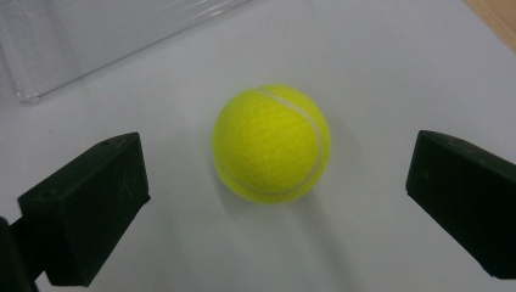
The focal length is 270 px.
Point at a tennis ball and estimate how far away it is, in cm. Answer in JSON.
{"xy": [271, 142], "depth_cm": 12.4}
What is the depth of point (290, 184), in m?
0.131
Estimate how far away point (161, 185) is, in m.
0.181
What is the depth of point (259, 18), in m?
0.220
